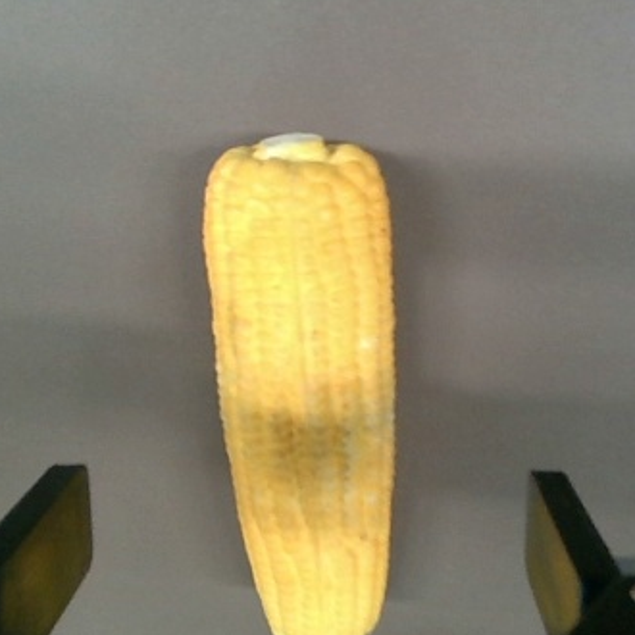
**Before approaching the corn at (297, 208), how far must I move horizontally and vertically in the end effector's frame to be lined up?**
0.2 inches left, then 2.3 inches up

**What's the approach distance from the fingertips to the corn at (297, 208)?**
Approx. 1.2 inches

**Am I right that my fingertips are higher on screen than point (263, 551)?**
Yes

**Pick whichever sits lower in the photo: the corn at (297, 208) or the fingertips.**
The fingertips

